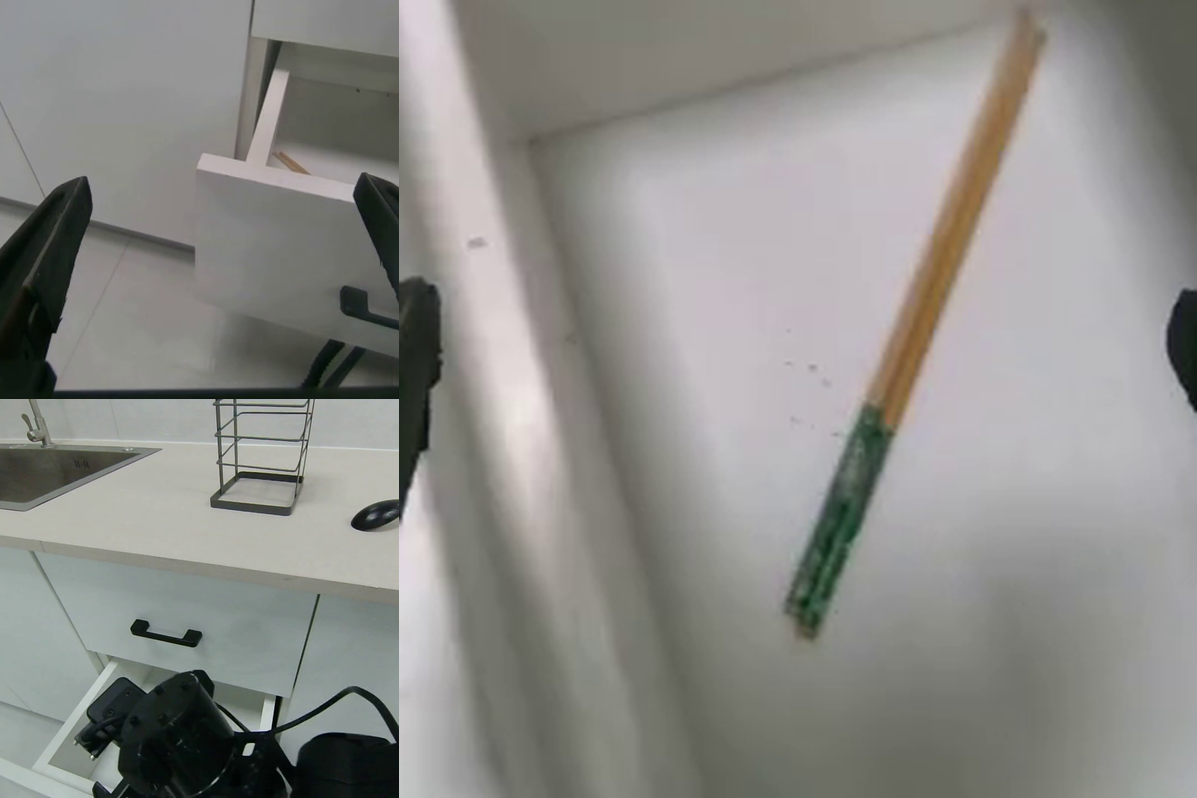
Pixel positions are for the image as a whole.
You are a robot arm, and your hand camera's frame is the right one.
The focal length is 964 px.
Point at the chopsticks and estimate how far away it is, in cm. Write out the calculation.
Location: (917, 327)
Opposite edges: (796, 628), (1036, 22)
Size in the image = √((1036 - 796)² + (628 - 22)²) = 652 px
Actual size ≈ 24.6 cm
Distance from the camera = focal length × actual size / size in the image = 964 × 24.6 / 652 = 36.4 cm
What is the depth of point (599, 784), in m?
0.176
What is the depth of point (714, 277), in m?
0.350
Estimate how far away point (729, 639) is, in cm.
32.4
